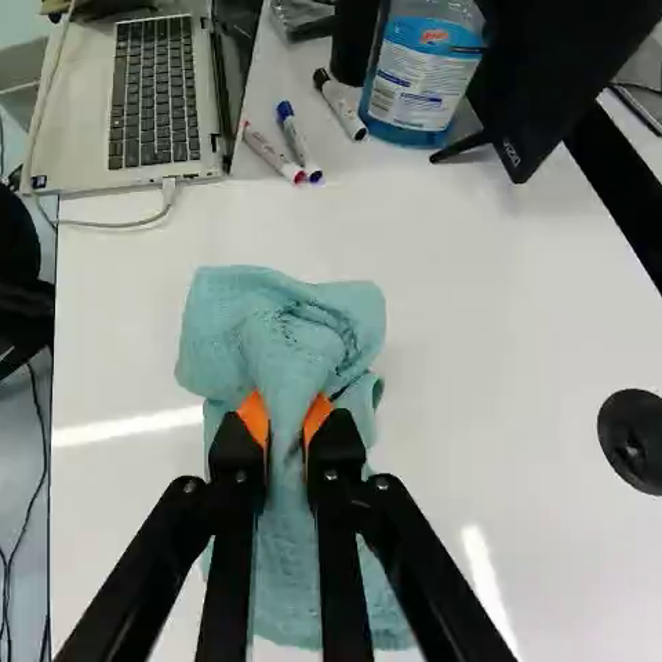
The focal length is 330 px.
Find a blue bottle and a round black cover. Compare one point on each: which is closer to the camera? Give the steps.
Blue bottle: at (421, 83), depth ≈ 32.6 cm
Round black cover: at (646, 440), depth ≈ 27.8 cm
Comparison: 27.8 < 32.6
Answer: round black cover
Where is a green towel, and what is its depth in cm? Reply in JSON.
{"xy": [283, 324], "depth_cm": 15.7}
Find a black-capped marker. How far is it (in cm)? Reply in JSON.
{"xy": [338, 102], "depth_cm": 39.7}
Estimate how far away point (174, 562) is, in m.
0.109
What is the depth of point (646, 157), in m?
0.382
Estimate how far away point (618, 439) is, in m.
0.279
